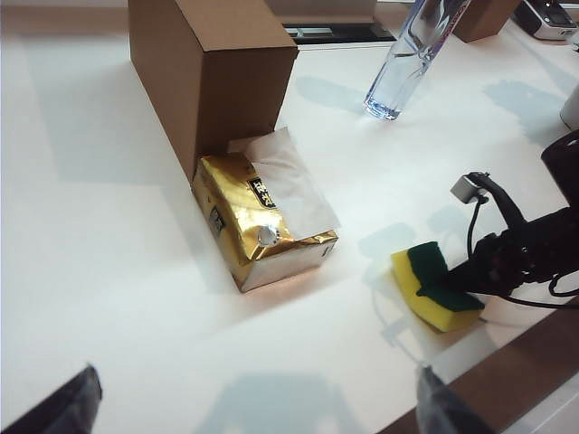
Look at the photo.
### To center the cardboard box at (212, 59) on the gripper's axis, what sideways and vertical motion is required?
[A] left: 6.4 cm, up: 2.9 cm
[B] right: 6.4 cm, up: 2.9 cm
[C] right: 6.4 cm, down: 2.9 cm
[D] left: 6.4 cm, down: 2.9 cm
[A]

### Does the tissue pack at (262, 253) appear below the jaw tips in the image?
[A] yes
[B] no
[B]

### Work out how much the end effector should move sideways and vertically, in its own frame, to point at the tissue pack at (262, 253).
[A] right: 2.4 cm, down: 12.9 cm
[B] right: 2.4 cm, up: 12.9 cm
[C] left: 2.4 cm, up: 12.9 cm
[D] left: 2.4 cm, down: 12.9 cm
[D]

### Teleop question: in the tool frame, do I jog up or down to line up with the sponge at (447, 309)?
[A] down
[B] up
[A]

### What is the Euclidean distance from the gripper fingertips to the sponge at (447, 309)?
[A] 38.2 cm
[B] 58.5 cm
[A]

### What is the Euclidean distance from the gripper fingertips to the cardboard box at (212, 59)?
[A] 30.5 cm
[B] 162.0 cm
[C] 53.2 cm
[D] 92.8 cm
[A]

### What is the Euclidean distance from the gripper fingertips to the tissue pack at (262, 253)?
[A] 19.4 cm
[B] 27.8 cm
[B]

